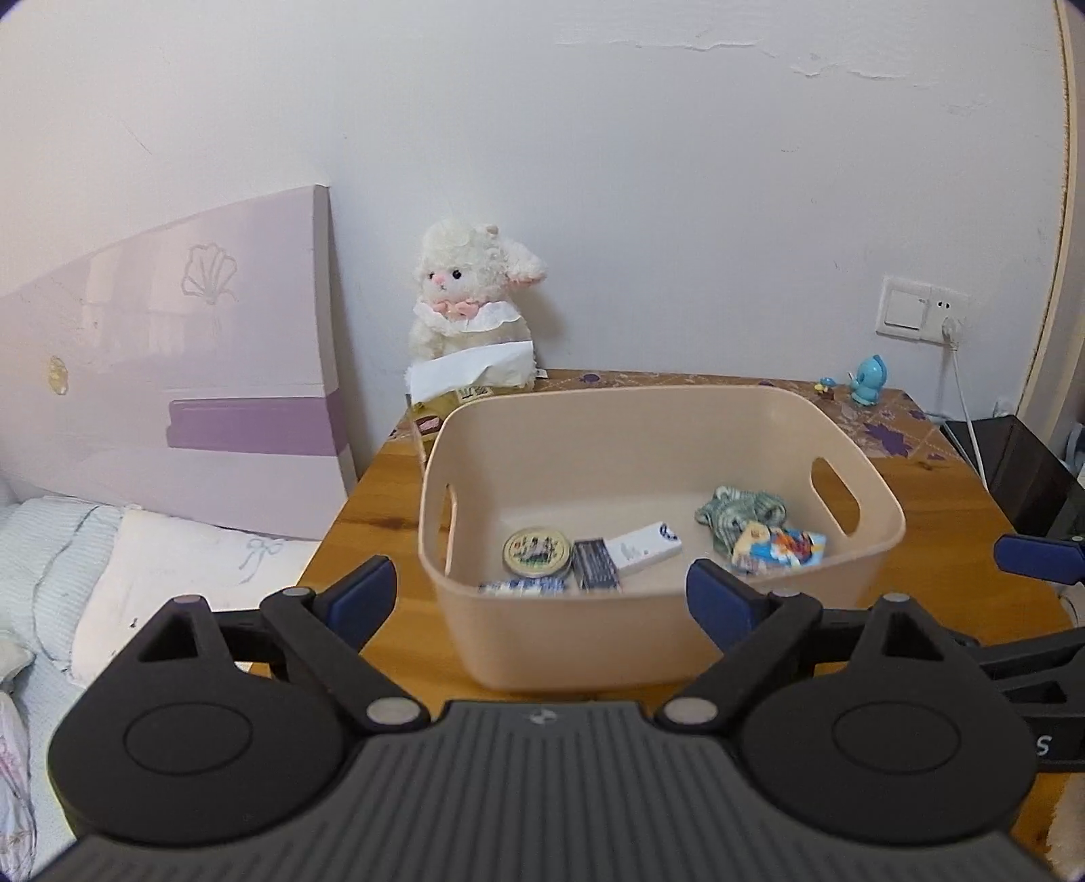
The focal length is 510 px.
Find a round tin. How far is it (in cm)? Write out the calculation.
Location: (536, 549)
Edges: (502, 553), (571, 553)
Size in the image = 571 - 502 = 69 px
Real size ≈ 5.3 cm
Depth = focal length · real size / size in the image = 510 · 5.3 / 69 = 39.2 cm
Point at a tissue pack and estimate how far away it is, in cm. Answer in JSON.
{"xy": [469, 371], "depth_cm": 50.1}
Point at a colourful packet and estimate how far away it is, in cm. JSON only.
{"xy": [780, 549], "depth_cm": 32.3}
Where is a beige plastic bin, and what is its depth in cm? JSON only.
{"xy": [679, 632], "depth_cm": 25.0}
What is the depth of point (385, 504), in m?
0.472
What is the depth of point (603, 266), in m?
0.625
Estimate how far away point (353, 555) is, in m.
0.414
